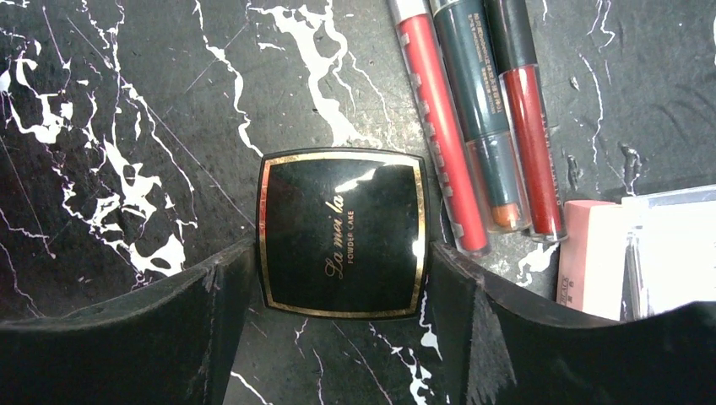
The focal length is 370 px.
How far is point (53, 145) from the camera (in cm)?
16.9
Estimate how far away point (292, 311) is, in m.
0.140
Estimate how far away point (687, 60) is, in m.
0.135
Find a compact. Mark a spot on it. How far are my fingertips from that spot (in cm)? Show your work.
Where the fingertips would meet: at (339, 249), depth ≈ 14.9 cm
Compact: at (341, 221), depth ≈ 12.9 cm
Forward = object depth − fingertip depth = 12.9 − 14.9 = -2.0 cm
Right of the fingertips ≈ 0.2 cm
Down from the fingertips ≈ -1.2 cm
Total distance = √(forward² + right² + down²) = √((-2.0)² + 0.2² + (-1.2)²) = 2.3 cm
